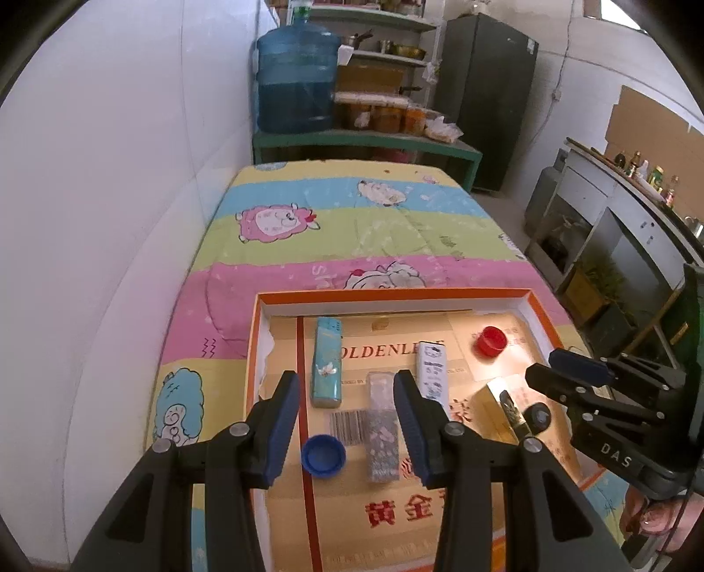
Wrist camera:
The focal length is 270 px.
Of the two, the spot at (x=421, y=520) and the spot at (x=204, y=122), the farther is the spot at (x=204, y=122).
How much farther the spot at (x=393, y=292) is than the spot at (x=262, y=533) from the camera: 5 inches.
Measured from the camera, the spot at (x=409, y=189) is 19 inches away.
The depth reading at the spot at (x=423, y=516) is 6 inches.
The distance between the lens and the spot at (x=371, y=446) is 6 inches.
